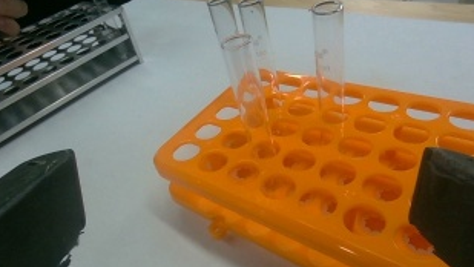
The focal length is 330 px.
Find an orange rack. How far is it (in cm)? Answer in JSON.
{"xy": [312, 197], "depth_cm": 17.1}
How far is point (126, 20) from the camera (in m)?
0.408
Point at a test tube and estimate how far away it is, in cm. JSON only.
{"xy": [327, 11], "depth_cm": 16.1}
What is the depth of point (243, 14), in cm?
19.6
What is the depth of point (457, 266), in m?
0.075
